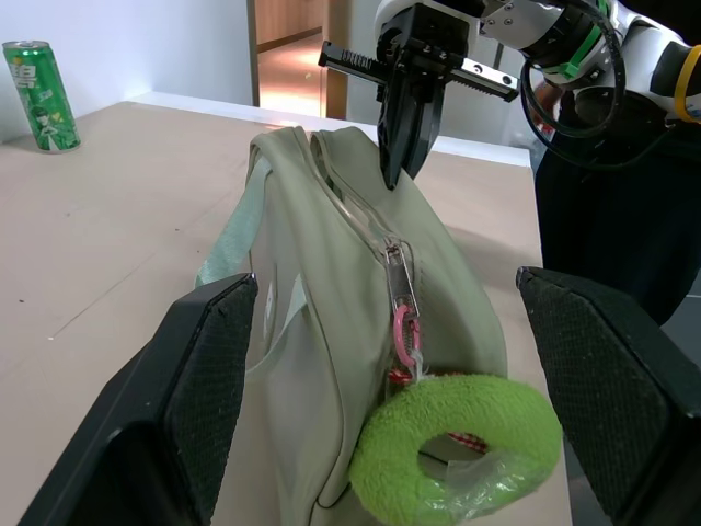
To set a block down between the pink clasp seen at (405, 355) and the green can seen at (35, 73) in the image, which side of the pink clasp seen at (405, 355) should it go on, right or left?
A) right
B) left
B) left
If a robot cleared objects in order of distance from the camera, nearest first, would the green can seen at (35, 73) be cleared before the green plush keychain seen at (507, 413)?
A) no
B) yes
A) no
Suppose the image is mirrored across its horizontal midline. Is the green can seen at (35, 73) then right or left of centre?
A) right
B) left
B) left
Which image half, right or left, should the arm drop a lid in so it is on the other side from the green plush keychain seen at (507, 413)?
A) right
B) left
B) left
If a torch held at the camera lights two identical objects, which ends up lit more weakly, the green plush keychain seen at (507, 413) or the green can seen at (35, 73)?
A) the green can
B) the green plush keychain
A) the green can
